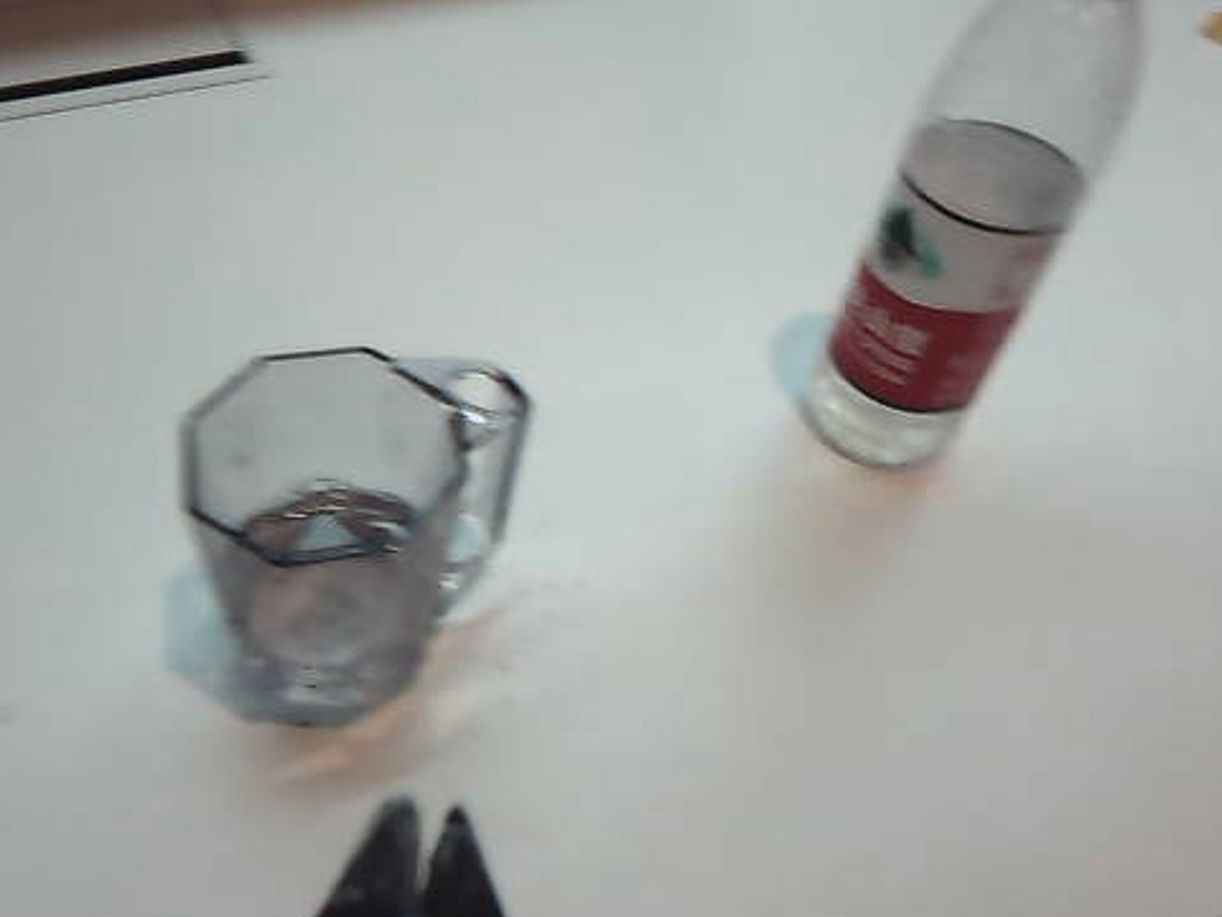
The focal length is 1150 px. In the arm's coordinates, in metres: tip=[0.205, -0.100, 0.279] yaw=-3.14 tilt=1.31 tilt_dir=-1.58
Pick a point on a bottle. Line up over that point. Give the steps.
Bottle: at (1024, 105)
Going straight down, the gripper lands: below the image
Error right in the image ≈ 0.160 m
Error up in the image ≈ 0.282 m
Image right, in the arm's axes = (cos(yaw), sin(yaw)) = (cos(-3.14), sin(-3.14)) = (-1.000, -0.002)
Image up, in the arm's axes = (-sin(yaw), cos(yaw)) = (0.002, -1.000)
Move = error right × image right + error up × image up = 0.160 × (-1.000, -0.002) + 0.282 × (0.002, -1.000) = (-0.159, -0.282) m
Target = tip + move = (0.205, -0.100) + (-0.159, -0.282) = (0.046, -0.382) m
Length of the move = √((-0.159)² + (-0.282)²) = 0.324 m
Lined up before moving (within 0.02 m)? 0.324 ≥ 0.02, so no
